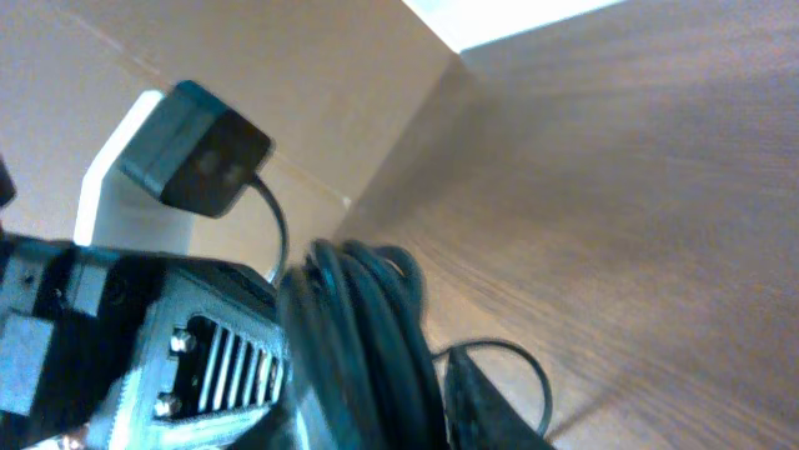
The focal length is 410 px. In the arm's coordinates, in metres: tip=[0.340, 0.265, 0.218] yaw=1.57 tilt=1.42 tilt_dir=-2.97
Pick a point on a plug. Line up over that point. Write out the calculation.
Plug: at (195, 154)
Going straight down, the gripper lands at: (395, 372)
Offset right in the image ≈ -0.039 m
Offset up in the image ≈ 0.078 m
Image right, in the arm's axes = (cos(yaw), sin(yaw)) = (cos(1.57), sin(1.57)) = (0.001, 1.000)
Image up, in the arm's axes = (-sin(yaw), cos(yaw)) = (-1.000, 0.001)
Move = offset right × image right + offset up × image up = -0.039 × (0.001, 1.000) + 0.078 × (-1.000, 0.001) = (-0.078, -0.039) m
New position = tip + move = (0.340, 0.265) + (-0.078, -0.039) = (0.262, 0.226) m
Distance to move = √((-0.078)² + (-0.039)²) = 0.087 m
Lined up to begin with (within 0.02 m)? 0.087 ≥ 0.02, so no
